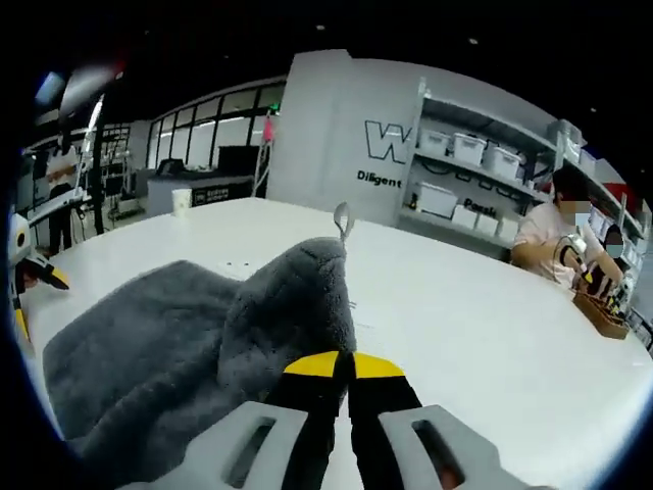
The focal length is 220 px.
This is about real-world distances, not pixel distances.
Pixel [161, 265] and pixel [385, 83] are 9.1 ft apart.
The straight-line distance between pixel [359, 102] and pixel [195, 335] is 8.9 ft.
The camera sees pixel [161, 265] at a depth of 1.0 ft.
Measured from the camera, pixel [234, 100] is 9.6 ft away.
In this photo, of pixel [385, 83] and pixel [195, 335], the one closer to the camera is pixel [195, 335].
